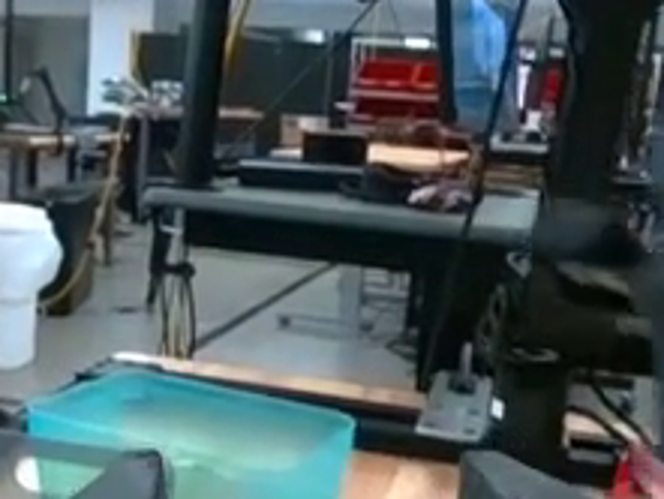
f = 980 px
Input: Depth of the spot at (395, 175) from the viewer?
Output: ~1267 millimetres
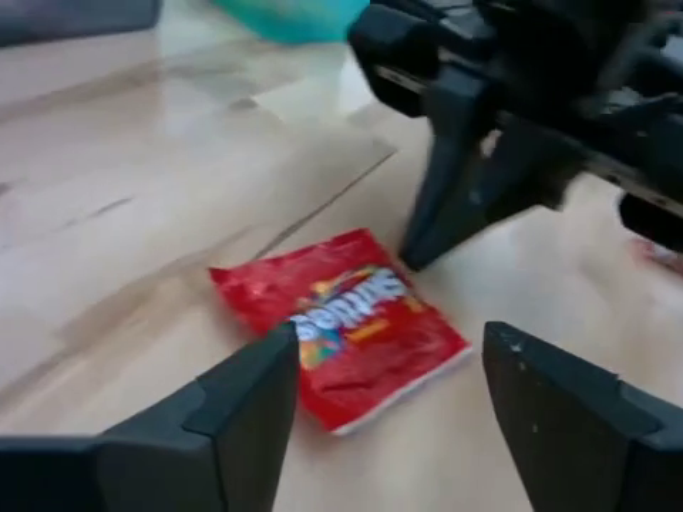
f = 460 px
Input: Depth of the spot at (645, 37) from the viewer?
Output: ~176 millimetres
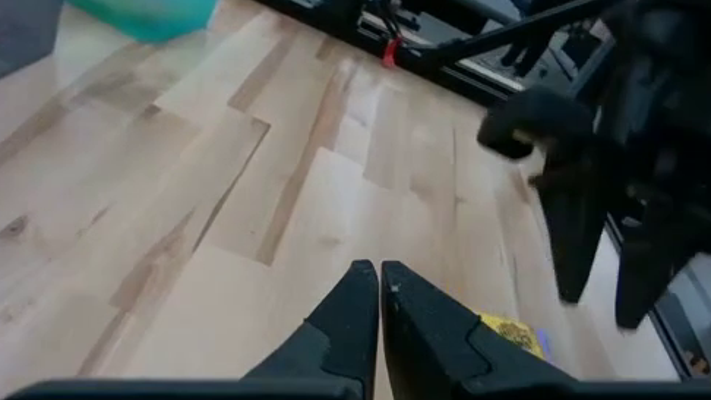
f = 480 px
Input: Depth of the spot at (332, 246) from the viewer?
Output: ~319 millimetres
